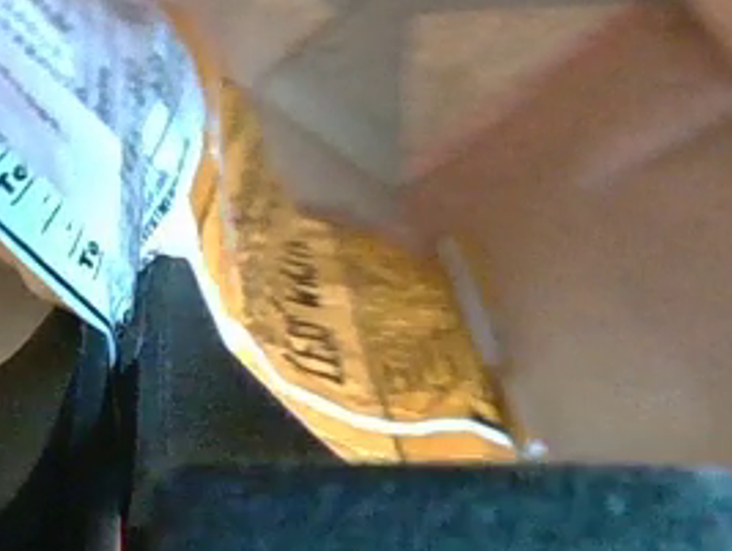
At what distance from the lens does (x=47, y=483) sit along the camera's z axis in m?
0.07

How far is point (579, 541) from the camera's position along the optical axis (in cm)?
3.4

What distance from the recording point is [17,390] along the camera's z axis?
0.303 feet

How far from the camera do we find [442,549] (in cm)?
3.4

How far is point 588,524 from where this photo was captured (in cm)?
3.5

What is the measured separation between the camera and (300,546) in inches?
1.30
